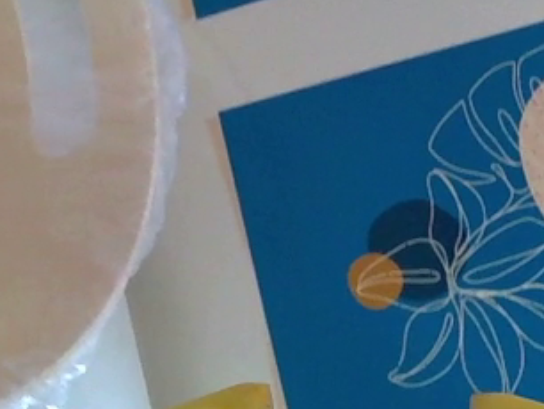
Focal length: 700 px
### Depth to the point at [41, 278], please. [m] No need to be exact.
0.24 meters, roughly.

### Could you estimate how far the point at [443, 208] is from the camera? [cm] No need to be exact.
It's 74 centimeters away.

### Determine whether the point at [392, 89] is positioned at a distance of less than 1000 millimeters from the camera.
yes

